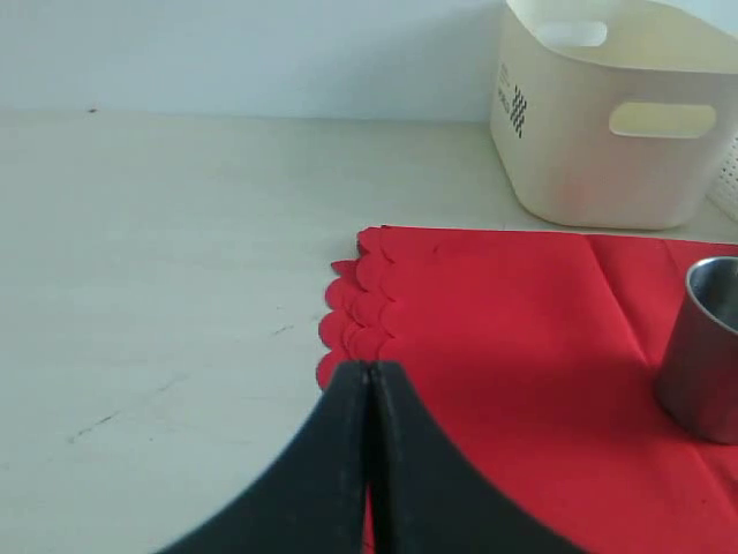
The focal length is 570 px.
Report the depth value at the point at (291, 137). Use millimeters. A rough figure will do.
616 millimetres

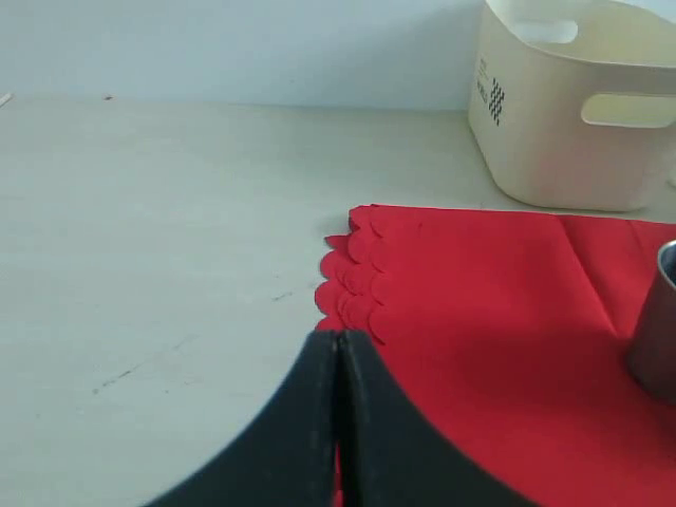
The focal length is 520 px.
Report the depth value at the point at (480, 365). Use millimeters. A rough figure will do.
326 millimetres

